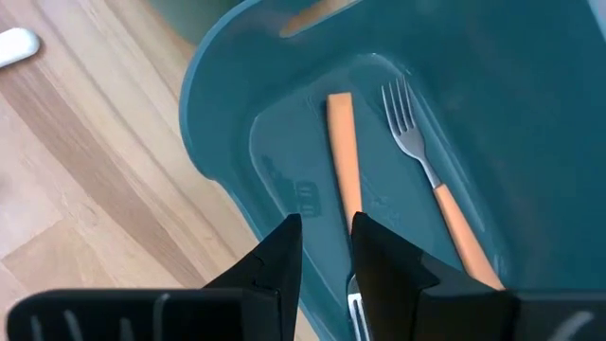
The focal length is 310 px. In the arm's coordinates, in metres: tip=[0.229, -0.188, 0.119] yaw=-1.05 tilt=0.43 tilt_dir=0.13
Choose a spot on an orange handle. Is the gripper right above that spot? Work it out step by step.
Orange handle: pixel (342, 126)
Going straight down, the gripper lands at: (286, 203)
Gap right in the picture ≈ 0.040 m
Gap up in the picture ≈ 0.058 m
Picture right, in the arm's axes = (cos(yaw), sin(yaw)) = (cos(-1.05), sin(-1.05)) = (0.498, -0.867)
Picture up, in the arm's axes = (-sin(yaw), cos(yaw)) = (0.867, 0.498)
Move = gap right × picture right + gap up × picture up = 0.040 × (0.498, -0.867) + 0.058 × (0.867, 0.498) = (0.070, -0.006) m
Goal = tip + move = (0.229, -0.188) + (0.070, -0.006) = (0.299, -0.194) m
Distance to move = √(0.070² + (-0.006)²) = 0.070 m
Lined up (within 0.02 m)? 0.070 ≥ 0.02, so no
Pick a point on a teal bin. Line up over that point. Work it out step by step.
Teal bin: pixel (499, 58)
Going straight down, the gripper lands at: (286, 203)
Gap right in the picture ≈ 0.117 m
Gap up in the picture ≈ 0.090 m
Picture right, in the arm's axes = (cos(yaw), sin(yaw)) = (cos(-1.05), sin(-1.05)) = (0.498, -0.867)
Picture up, in the arm's axes = (-sin(yaw), cos(yaw)) = (0.867, 0.498)
Move = gap right × picture right + gap up × picture up = 0.117 × (0.498, -0.867) + 0.090 × (0.867, 0.498) = (0.136, -0.057) m
Goal = tip + move = (0.229, -0.188) + (0.136, -0.057) = (0.365, -0.245) m
Distance to move = √(0.136² + (-0.057)²) = 0.147 m
Lined up to begin with (within 0.02 m)? 0.147 ≥ 0.02, so no
